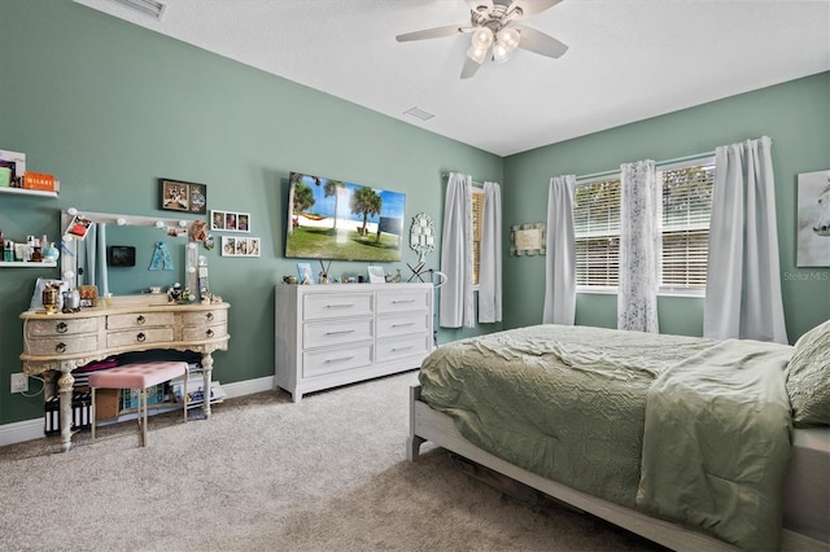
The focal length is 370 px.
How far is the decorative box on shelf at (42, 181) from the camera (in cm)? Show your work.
Edges: (22, 179), (57, 185)
True size ≈ 22.6 cm
Apparent size = √((57 − 22)² + (185 − 179)²) = 36 px
Depth = focal length × true size ÷ apparent size = 370 × 22.6 ÷ 36 = 232.3 cm
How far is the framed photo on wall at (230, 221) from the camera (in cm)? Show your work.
Edges: (210, 220), (250, 223)
True size ≈ 34.5 cm
Apparent size = √((250 − 210)² + (223 − 220)²) = 40 px
Depth = focal length × true size ÷ apparent size = 370 × 34.5 ÷ 40 = 319.1 cm
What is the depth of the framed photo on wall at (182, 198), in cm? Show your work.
Edges: (158, 193), (206, 199)
True size ≈ 38.6 cm
Apparent size = √((206 − 158)² + (199 − 193)²) = 48 px
Depth = focal length × true size ÷ apparent size = 370 × 38.6 ÷ 48 = 297.5 cm
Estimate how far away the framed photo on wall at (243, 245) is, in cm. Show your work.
Edges: (220, 246), (261, 247)
True size ≈ 35.3 cm
Apparent size = √((261 − 220)² + (247 − 246)²) = 41 px
Depth = focal length × true size ÷ apparent size = 370 × 35.3 ÷ 41 = 318.6 cm
